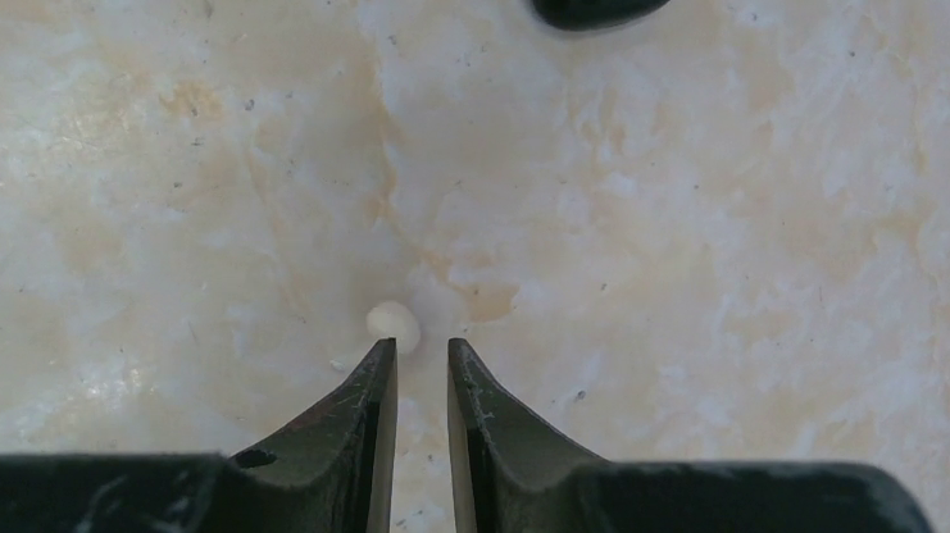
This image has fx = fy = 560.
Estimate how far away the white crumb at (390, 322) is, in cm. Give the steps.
Real size ≈ 2.0 cm
Opposite edges: (371, 309), (418, 340)
Size in pixels = √((418 - 371)² + (340 - 309)²) = 56 px
Distance = focal length · real size / size in pixels = 560 · 2.0 / 56 = 20.0 cm
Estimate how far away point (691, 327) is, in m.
0.229
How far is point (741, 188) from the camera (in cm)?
22.3
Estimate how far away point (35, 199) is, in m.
0.147
